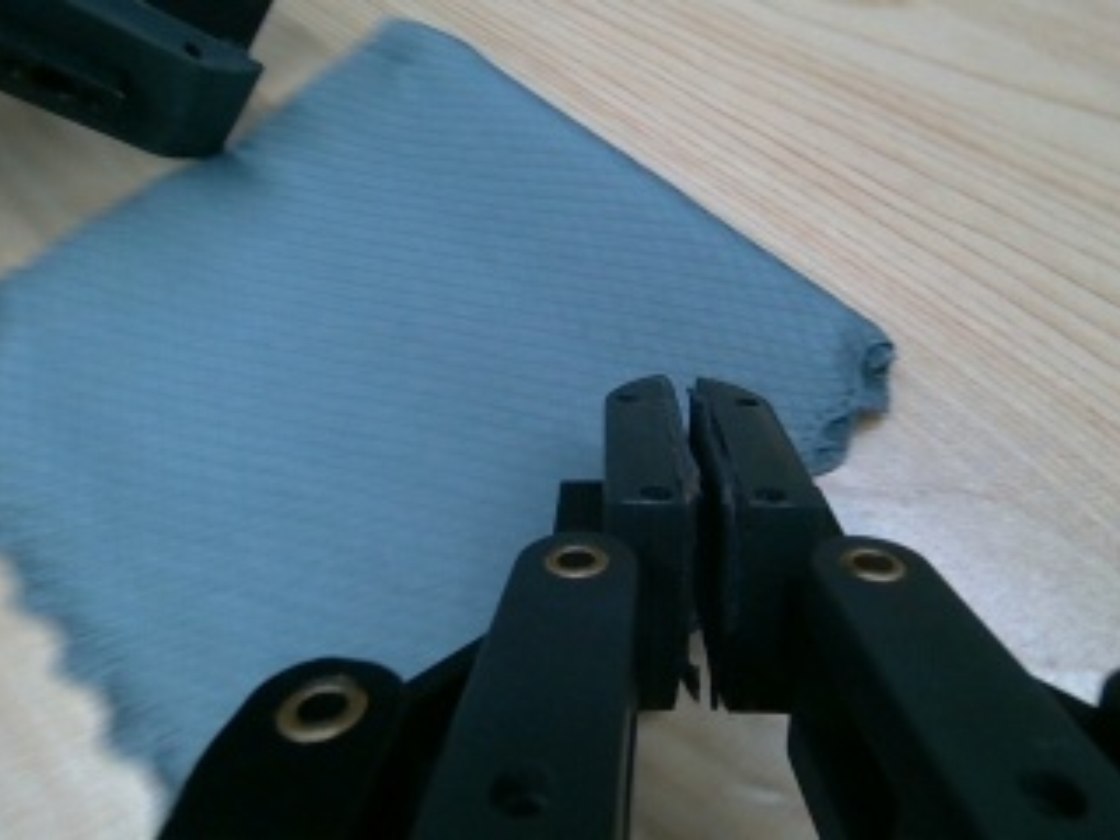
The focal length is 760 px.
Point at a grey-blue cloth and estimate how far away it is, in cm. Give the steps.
Position in the image: (250, 414)
Edges: (35, 608), (683, 199)
Span in the image = sqrt((683 - 35)^2 + (608 - 199)^2) = 766 px
Actual span: about 12.5 cm
Distance from the camera = focal length * actual span / span in the image = 760 * 12.5 / 766 = 12.4 cm
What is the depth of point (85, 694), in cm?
10.7
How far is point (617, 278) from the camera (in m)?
0.14
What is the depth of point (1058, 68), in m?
0.16
